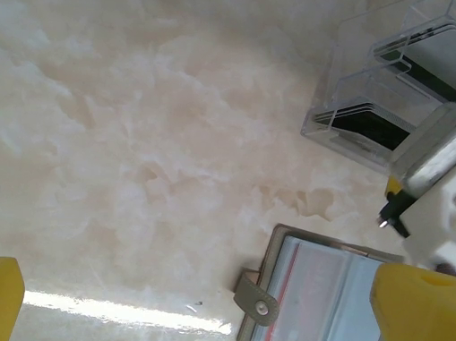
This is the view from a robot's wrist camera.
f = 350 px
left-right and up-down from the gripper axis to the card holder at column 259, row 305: right: 4.7 cm; down: 14.9 cm
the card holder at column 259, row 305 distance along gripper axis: 11.7 cm
